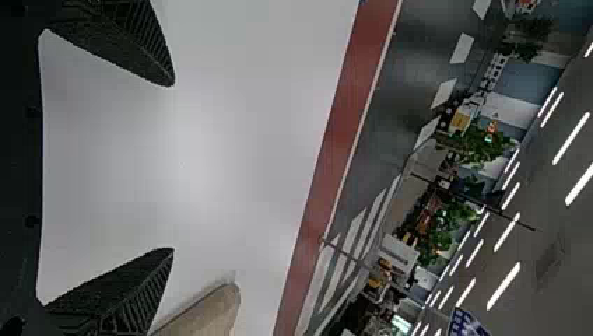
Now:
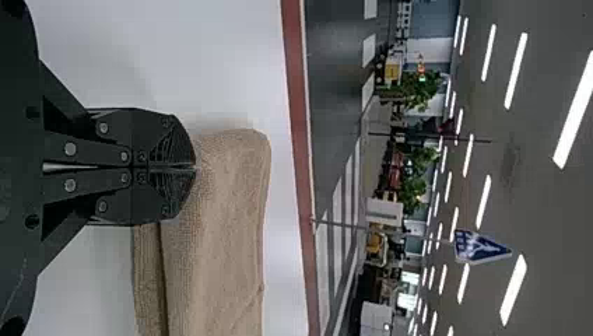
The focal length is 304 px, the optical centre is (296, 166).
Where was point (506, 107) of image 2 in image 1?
[567, 202]
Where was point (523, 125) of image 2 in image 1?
[577, 229]
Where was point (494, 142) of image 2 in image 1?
[539, 231]
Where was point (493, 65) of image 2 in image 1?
[570, 150]
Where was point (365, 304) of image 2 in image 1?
[346, 332]
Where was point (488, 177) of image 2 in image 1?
[518, 265]
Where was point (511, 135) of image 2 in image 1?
[559, 232]
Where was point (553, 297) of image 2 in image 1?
out of view
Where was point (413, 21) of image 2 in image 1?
[502, 77]
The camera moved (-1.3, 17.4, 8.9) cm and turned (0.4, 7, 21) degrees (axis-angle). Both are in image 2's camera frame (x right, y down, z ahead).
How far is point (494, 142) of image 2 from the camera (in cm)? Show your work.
Same point in image 1: (539, 231)
Lens distortion: small
With the camera's turn undone = (539, 231) rotated by (-0.4, -7, -21) degrees = (491, 150)
Parallax in y = 150 - 142 = 8 px, too small to triangulate
Depth ≈ 629.9 cm
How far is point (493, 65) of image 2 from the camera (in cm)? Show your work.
Same point in image 1: (570, 150)
Lens distortion: small
With the camera's turn undone = (570, 150) rotated by (-0.4, -7, -21) degrees = (489, 72)
Parallax in y = 72 - 65 = 7 px, too small to triangulate
Depth ≈ 695.3 cm
